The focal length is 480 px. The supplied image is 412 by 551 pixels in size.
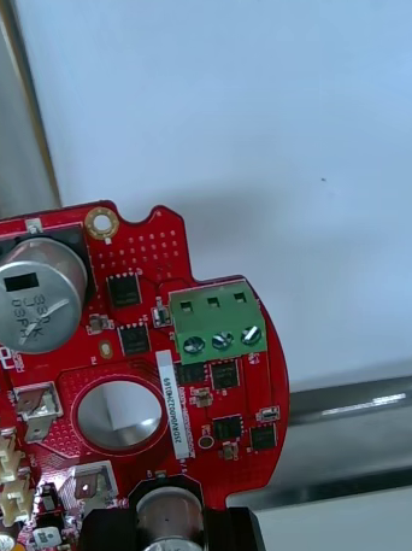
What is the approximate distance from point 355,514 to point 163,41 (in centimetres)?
20.9

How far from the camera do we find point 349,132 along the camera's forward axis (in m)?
0.151

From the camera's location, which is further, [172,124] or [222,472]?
[172,124]

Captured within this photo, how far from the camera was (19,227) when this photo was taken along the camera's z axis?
9.4cm

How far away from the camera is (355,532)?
0.220 meters

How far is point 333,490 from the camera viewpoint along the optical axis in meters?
0.168

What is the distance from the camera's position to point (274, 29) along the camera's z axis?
0.139 metres

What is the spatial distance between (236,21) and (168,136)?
37 mm

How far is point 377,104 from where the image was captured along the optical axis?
149 millimetres

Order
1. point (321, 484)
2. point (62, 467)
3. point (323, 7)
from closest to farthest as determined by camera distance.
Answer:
point (62, 467) → point (323, 7) → point (321, 484)

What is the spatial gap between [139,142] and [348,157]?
66mm

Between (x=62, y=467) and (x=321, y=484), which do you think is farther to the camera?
(x=321, y=484)

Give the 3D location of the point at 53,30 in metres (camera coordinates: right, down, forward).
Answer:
(-0.043, -0.068, 0.132)

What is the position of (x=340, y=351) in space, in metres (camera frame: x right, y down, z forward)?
(0.050, 0.029, 0.181)

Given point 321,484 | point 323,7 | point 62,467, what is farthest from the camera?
point 321,484

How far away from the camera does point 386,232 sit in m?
0.164

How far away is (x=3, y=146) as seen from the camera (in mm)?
130

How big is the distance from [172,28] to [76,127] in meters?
0.039

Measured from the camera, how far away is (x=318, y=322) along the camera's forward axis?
0.175 metres

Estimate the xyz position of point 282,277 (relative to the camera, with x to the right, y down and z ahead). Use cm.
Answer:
(2.6, 0.1, 16.7)

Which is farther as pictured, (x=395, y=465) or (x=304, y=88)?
(x=395, y=465)

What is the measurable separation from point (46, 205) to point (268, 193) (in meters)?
0.070

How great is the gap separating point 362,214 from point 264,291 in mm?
41
